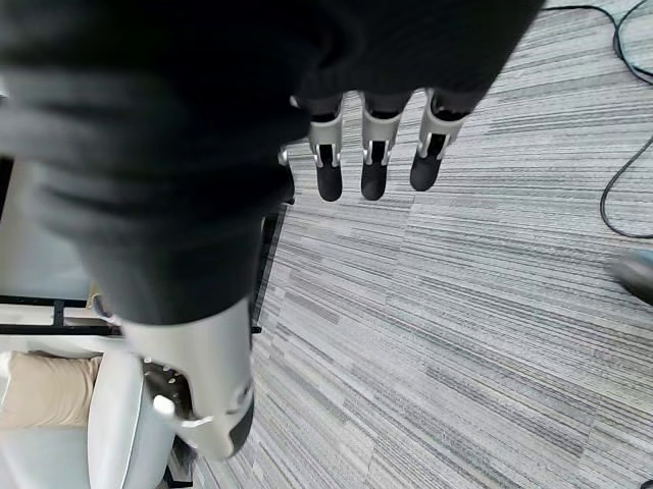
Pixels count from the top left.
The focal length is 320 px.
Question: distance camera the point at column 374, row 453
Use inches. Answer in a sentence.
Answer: Seen from the camera, the point at column 374, row 453 lies at a depth of 30.5in.

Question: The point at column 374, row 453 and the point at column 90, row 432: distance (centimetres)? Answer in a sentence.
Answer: Measured in 3D, the distance from the point at column 374, row 453 to the point at column 90, row 432 is 129.5cm.

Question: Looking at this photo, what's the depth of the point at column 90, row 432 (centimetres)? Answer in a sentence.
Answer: The camera sees the point at column 90, row 432 at a depth of 138.0cm.

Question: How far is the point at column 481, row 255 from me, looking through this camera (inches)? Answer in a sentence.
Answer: In camera coordinates, the point at column 481, row 255 has a depth of 26.3in.

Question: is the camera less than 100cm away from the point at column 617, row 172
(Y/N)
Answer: Y

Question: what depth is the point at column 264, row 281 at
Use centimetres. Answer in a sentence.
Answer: The point at column 264, row 281 appears at a camera distance of 127.4cm.

